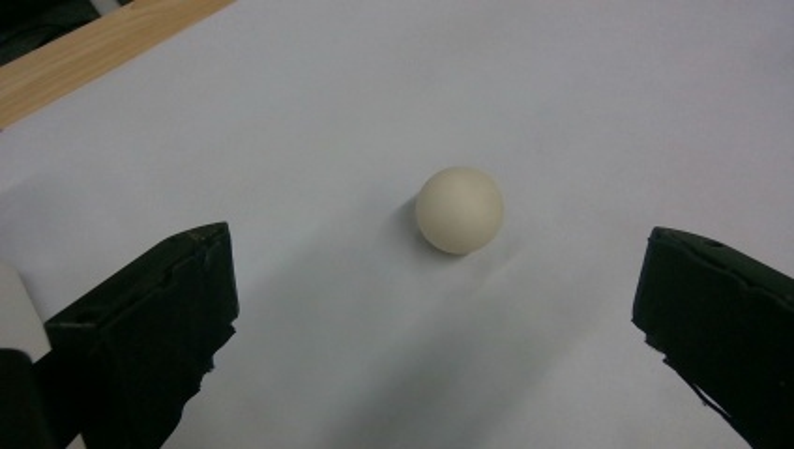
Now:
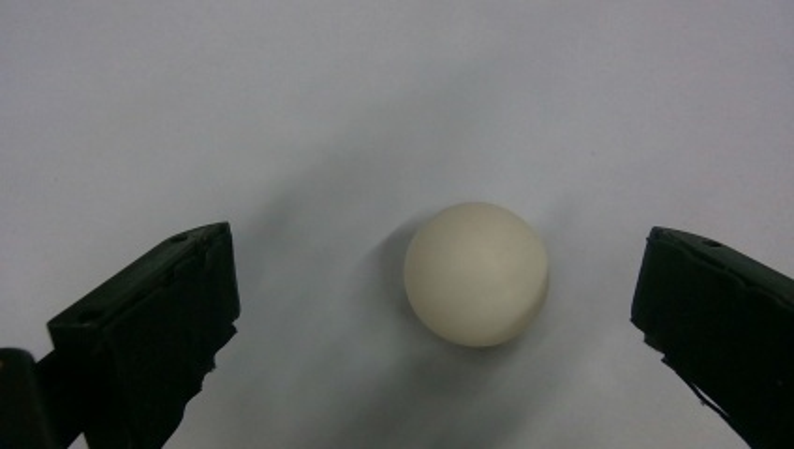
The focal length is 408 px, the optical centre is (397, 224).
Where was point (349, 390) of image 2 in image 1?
[381, 292]
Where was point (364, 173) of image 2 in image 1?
[388, 165]
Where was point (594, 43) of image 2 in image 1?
[538, 86]
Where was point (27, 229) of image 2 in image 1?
[172, 202]
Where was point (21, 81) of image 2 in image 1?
[168, 117]
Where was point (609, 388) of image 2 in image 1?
[551, 288]
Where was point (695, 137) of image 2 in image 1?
[605, 140]
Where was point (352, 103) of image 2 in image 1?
[380, 125]
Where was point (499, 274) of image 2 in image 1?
[469, 199]
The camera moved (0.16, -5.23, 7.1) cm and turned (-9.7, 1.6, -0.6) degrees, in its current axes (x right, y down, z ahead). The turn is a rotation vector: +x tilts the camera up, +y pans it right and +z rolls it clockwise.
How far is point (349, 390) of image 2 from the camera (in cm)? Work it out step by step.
In image 1: (381, 292)
Lens distortion: small
Without the rotation = (381, 292) rotated by (9.7, -1.6, 0.6) degrees = (369, 222)
Parallax in y = 222 - 390 = -168 px
Pixels from centre = 222 - 224 = -2 px
Depth = (focal length * move down - pixels from centre * move ahead) / parallax = (408 * (-5.23) - (-2) * 7.1) / (-168) = (-2133.84 - (-14.2)) / (-168) = -2119.64 / (-168) = 12.6 cm
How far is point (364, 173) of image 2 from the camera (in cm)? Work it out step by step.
In image 1: (388, 165)
Lens distortion: small
Without the rotation = (388, 165) rotated by (9.7, -1.6, 0.6) degrees = (377, 92)
Parallax in y = 92 - 173 = -81 px
Pixels from centre = 92 - 224 = -132 px
Depth = (focal length * move down - pixels from centre * move ahead) / parallax = (408 * (-5.23) - (-132) * 7.1) / (-81) = (-2133.84 - (-937.2)) / (-81) = -1196.64 / (-81) = 14.8 cm
